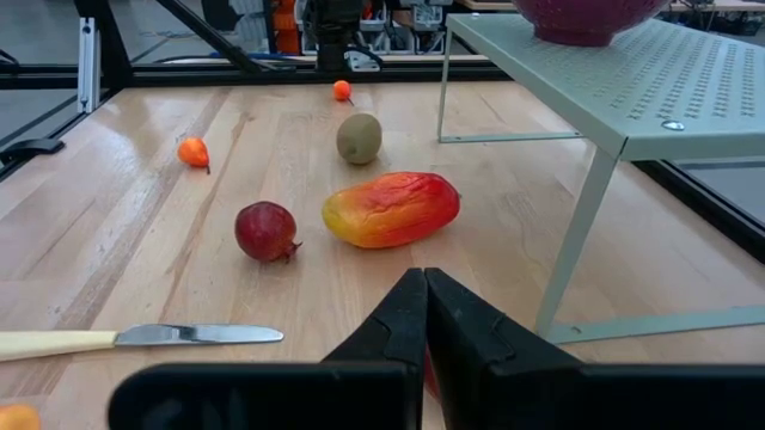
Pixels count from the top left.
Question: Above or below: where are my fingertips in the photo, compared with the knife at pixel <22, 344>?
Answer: Above

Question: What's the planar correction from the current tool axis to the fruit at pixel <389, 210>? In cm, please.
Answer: Left: 0.8 cm / down: 5.2 cm

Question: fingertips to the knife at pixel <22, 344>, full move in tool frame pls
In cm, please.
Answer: Left: 24.5 cm / down: 10.8 cm / forward: 10.4 cm

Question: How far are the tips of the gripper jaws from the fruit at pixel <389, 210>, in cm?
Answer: ~21.0 cm

